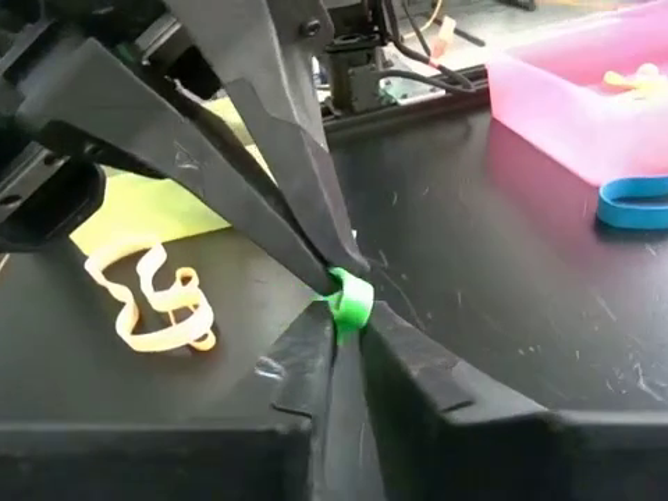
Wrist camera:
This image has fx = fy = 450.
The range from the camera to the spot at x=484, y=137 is 43.1 centimeters.
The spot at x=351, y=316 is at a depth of 9.9 centimeters.
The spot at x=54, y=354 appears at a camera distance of 27.7 centimeters.
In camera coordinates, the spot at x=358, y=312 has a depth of 9.8 centimeters.
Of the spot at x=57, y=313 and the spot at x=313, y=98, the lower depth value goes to the spot at x=313, y=98.
